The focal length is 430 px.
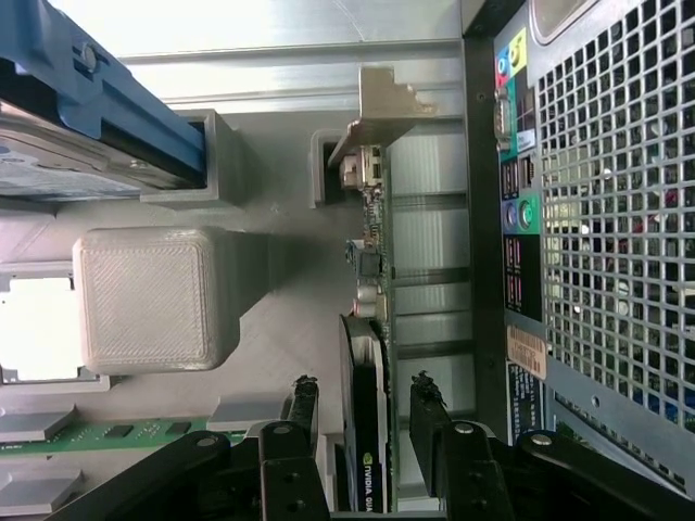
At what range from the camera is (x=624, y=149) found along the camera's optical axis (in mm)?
122

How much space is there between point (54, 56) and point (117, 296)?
46 millimetres

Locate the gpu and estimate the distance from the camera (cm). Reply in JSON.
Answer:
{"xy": [368, 435], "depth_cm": 14.9}

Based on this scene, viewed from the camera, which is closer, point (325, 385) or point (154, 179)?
point (154, 179)

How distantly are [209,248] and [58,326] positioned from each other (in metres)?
0.167

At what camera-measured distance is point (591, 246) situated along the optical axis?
140mm

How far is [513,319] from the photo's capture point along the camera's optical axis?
0.666ft

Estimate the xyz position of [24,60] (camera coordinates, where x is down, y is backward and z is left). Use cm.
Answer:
(-3.5, -7.2, 5.5)

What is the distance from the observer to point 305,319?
22.4cm

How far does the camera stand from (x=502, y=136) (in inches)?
7.74

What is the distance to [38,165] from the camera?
0.126 m

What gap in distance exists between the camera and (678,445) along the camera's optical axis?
0.108 m

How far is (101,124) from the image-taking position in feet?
0.342

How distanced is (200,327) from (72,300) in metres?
0.159

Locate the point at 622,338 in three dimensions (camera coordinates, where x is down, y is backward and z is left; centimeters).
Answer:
(2.2, -12.7, -8.3)

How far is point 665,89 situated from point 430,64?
134mm

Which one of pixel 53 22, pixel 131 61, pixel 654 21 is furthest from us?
pixel 131 61

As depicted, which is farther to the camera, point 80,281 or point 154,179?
point 154,179
